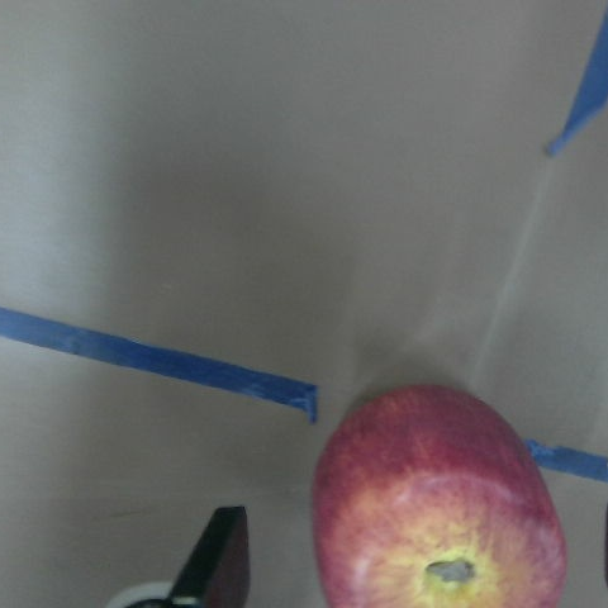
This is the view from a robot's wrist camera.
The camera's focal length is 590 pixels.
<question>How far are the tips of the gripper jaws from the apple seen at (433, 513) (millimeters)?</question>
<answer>13</answer>
